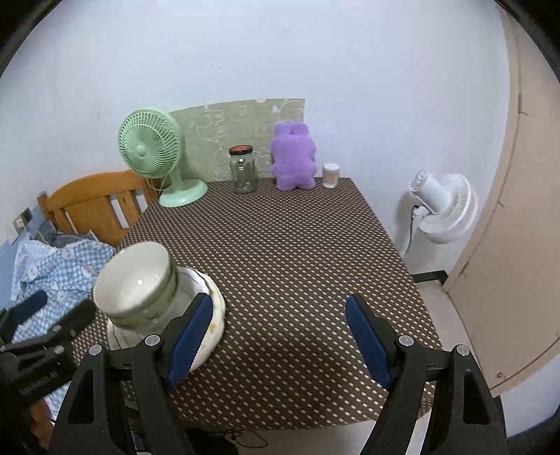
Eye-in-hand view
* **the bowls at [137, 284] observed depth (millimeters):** 262
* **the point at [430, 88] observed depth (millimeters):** 498
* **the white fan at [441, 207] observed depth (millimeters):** 595
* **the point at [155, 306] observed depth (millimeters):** 206
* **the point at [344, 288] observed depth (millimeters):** 363
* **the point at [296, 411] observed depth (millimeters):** 207
